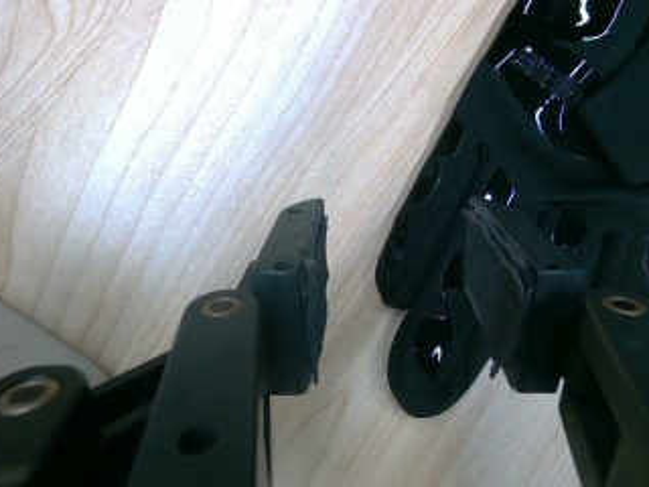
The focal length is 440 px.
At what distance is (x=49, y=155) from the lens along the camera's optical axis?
15.4 centimetres

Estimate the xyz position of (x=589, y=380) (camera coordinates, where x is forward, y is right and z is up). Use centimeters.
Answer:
(6.7, 4.3, -2.2)

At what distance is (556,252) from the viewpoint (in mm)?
77

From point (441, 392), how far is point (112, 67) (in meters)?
0.152

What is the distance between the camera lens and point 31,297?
0.491ft

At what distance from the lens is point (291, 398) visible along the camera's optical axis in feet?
0.471

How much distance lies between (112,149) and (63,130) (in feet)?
0.057

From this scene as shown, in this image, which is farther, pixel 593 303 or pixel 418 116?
pixel 418 116

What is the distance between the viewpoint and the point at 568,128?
0.135 m

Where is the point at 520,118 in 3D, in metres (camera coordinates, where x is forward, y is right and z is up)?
(0.135, 0.063, 0.040)

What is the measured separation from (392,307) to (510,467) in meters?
0.066

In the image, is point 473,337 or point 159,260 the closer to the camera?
point 473,337

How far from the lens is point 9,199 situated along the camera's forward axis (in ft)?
0.502

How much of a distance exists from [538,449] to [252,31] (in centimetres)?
17.2

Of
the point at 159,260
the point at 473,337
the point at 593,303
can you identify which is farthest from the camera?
the point at 159,260

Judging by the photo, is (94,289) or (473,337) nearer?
(473,337)

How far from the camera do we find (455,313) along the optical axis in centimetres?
12.9

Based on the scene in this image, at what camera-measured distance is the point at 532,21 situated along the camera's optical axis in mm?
136

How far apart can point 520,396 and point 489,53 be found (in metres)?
0.114

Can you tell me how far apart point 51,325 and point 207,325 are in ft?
0.341

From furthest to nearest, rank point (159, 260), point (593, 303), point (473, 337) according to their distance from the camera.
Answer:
point (159, 260) → point (473, 337) → point (593, 303)

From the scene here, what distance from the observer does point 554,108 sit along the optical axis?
0.134 metres

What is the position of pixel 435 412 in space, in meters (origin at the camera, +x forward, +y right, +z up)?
(0.132, 0.034, -0.052)
